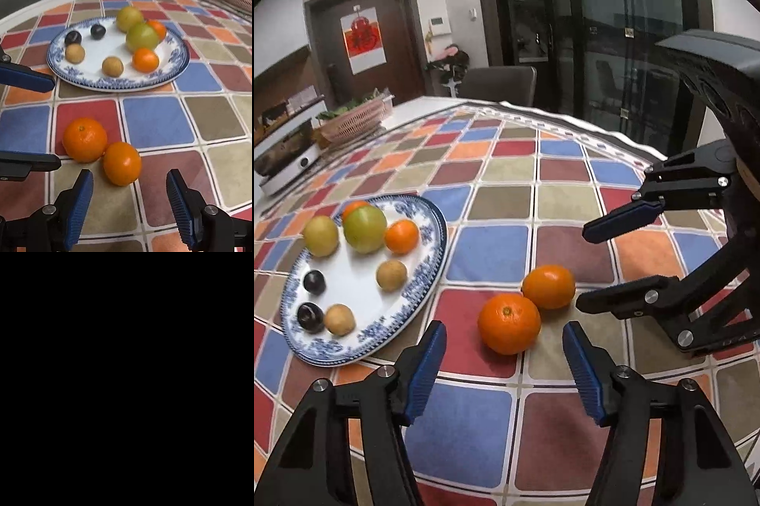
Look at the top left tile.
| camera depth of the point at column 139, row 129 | 0.194 m |
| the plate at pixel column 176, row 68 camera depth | 0.238 m |
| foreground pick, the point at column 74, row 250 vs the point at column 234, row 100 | the point at column 74, row 250 |
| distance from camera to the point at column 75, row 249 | 0.124 m |
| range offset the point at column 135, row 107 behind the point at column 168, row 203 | 0.060 m |
